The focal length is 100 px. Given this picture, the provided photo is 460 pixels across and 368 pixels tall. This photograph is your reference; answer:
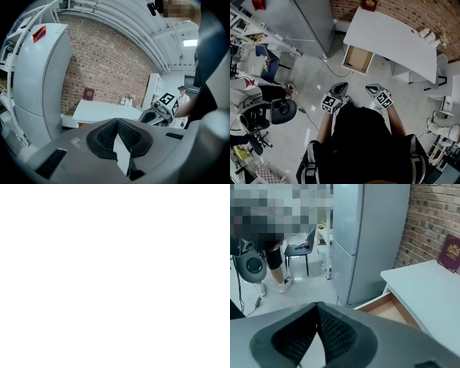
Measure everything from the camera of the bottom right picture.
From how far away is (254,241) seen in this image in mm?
163

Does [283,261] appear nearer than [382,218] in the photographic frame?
No

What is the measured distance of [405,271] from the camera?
1.967ft

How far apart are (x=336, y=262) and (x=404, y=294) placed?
0.871 m

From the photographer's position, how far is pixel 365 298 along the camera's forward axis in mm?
1296

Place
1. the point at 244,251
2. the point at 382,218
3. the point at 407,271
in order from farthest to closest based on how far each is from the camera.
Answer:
1. the point at 382,218
2. the point at 407,271
3. the point at 244,251

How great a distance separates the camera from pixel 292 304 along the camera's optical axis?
1142 mm

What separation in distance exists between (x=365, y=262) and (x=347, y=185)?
2.130 feet

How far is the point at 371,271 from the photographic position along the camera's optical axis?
1.044m

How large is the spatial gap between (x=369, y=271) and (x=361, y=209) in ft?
1.885

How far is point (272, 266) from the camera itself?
956 mm

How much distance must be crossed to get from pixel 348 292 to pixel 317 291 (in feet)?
1.566

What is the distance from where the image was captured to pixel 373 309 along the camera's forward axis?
69.5 centimetres

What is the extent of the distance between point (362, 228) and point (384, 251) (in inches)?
13.70

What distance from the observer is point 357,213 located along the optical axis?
62.4cm

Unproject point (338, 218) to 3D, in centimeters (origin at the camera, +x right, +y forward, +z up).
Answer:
(-4.7, 89.3, 54.6)

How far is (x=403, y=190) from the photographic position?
65.5 cm

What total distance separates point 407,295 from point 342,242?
2.259 feet

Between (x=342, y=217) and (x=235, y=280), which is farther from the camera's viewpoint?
(x=235, y=280)

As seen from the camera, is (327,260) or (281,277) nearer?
(281,277)

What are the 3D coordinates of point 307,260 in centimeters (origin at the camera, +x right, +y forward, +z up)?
(-54.0, 141.6, 20.7)

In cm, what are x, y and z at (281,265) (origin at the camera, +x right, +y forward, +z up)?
(-82.6, 119.9, 11.7)

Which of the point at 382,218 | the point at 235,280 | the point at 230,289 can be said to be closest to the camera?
the point at 382,218
